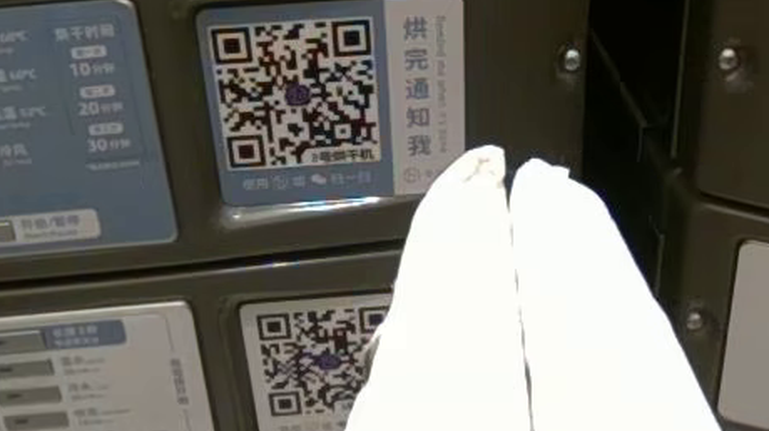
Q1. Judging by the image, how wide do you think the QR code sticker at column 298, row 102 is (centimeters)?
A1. 6.1

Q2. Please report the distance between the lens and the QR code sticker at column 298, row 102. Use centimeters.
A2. 43.1

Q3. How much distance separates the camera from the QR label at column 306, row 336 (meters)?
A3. 0.496

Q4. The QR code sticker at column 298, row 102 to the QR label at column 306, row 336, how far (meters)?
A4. 0.115

